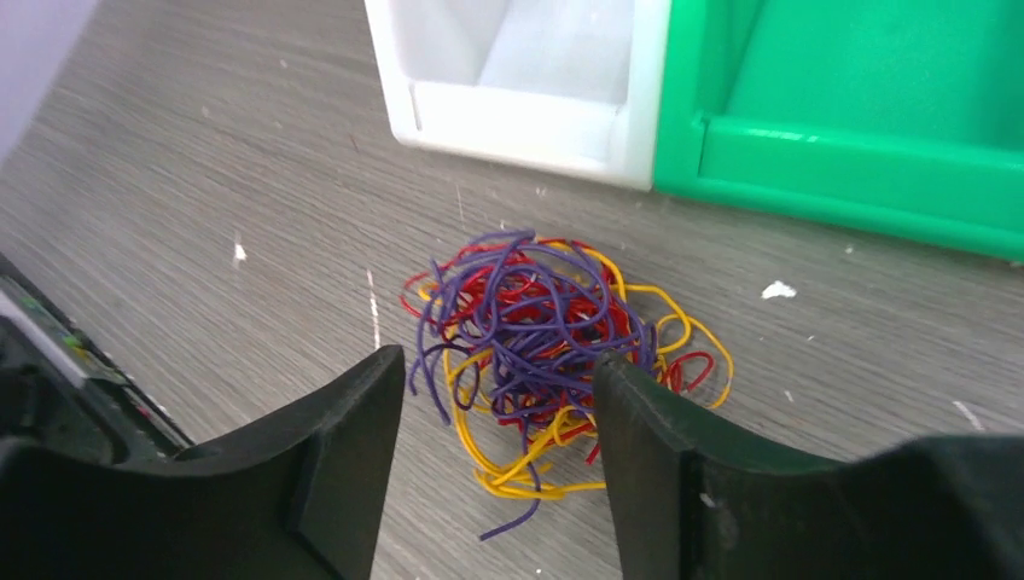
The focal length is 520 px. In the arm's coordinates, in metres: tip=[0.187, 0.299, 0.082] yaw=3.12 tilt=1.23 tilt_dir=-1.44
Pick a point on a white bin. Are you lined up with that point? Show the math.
White bin: pixel (521, 79)
Where the gripper would land, going straight down: (540, 379)
Offset right in the picture ≈ -0.014 m
Offset up in the picture ≈ 0.152 m
Picture right, in the arm's axes = (cos(yaw), sin(yaw)) = (cos(3.12), sin(3.12)) = (-1.000, 0.022)
Picture up, in the arm's axes = (-sin(yaw), cos(yaw)) = (-0.022, -1.000)
Move = offset right × picture right + offset up × picture up = -0.014 × (-1.000, 0.022) + 0.152 × (-0.022, -1.000) = (0.011, -0.152) m
Target = tip + move = (0.187, 0.299) + (0.011, -0.152) = (0.198, 0.147) m
Distance to move = √(0.011² + (-0.152)²) = 0.152 m
Lined up (within 0.02 m)? 0.152 ≥ 0.02, so no
